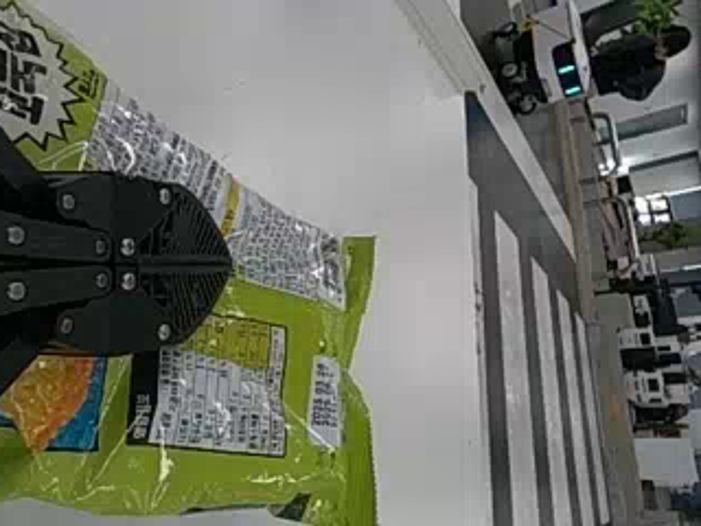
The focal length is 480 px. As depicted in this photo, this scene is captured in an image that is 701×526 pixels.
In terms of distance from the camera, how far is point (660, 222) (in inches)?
499.51

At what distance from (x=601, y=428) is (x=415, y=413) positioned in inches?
243.74

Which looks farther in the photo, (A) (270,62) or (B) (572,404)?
(B) (572,404)

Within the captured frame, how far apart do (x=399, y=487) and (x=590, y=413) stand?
224.29 inches

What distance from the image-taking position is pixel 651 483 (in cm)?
726.5

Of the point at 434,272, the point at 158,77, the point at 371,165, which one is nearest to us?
the point at 158,77

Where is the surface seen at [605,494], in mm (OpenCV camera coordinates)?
(2809, 2546, 5084)

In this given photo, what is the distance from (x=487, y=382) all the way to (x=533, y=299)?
150.8cm

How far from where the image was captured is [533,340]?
145.04 inches

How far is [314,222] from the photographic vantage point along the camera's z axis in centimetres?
33.0

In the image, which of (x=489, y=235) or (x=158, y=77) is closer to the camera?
(x=158, y=77)

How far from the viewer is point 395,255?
417mm

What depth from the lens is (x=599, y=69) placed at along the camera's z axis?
4288 mm

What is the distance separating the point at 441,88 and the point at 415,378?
38.2 cm

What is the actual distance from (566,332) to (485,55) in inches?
110.98

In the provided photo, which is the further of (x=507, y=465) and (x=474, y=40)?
(x=474, y=40)

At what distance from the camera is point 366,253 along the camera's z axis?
0.36 meters

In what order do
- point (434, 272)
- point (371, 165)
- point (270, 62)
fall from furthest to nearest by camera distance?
point (434, 272) → point (371, 165) → point (270, 62)

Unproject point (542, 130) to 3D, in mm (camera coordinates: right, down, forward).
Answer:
(2364, -1635, 5738)

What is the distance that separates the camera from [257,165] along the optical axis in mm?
293

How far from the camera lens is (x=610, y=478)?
5.41 metres

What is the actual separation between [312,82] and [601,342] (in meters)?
7.01

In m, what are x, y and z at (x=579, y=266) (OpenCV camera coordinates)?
(3.011, 0.043, 6.109)
